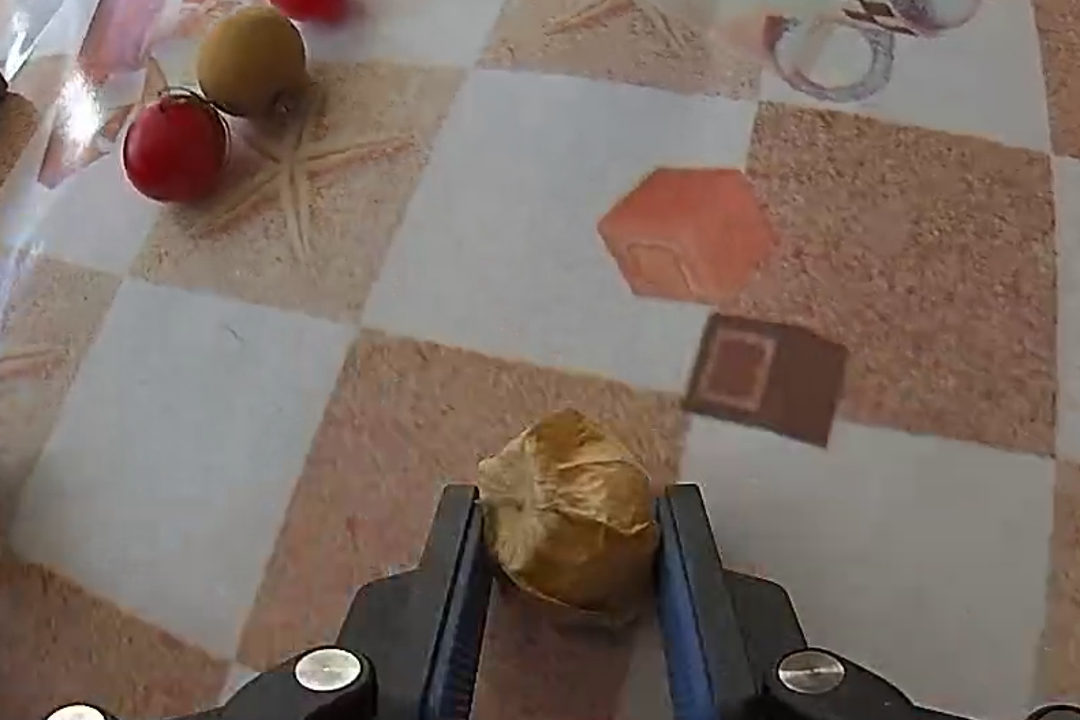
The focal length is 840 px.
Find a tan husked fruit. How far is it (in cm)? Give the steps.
Position in the image: (568, 510)
Edge pixels: (485, 520), (651, 505)
Apparent size = √((651 - 485)² + (520 - 505)²) = 167 px
Actual size ≈ 2.2 cm
Depth = focal length × actual size / apparent size = 840 × 2.2 / 167 = 11.1 cm
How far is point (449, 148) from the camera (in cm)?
17.2
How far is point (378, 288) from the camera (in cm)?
15.8
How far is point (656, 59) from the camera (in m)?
0.177
